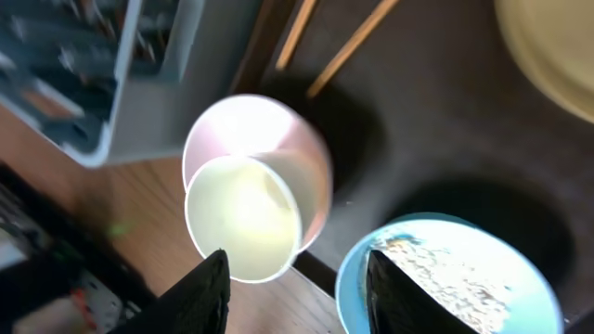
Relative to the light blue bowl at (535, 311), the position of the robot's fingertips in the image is higher.
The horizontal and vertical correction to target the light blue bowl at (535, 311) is 6 inches to the right and 3 inches down.
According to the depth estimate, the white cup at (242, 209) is 8 inches from the camera.
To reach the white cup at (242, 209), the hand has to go left.
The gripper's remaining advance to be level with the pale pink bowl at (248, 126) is 6 inches.
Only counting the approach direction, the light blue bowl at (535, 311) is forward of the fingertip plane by 2 inches.
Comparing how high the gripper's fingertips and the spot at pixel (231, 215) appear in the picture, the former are lower.
